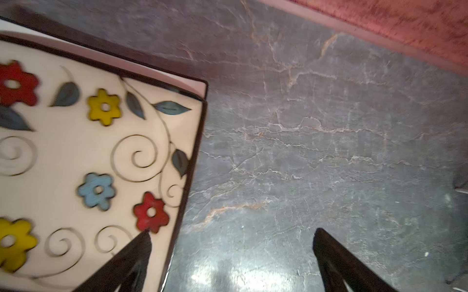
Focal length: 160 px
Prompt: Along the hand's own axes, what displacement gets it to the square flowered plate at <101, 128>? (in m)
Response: left 0.134 meters / up 0.026 meters / forward 0.101 meters

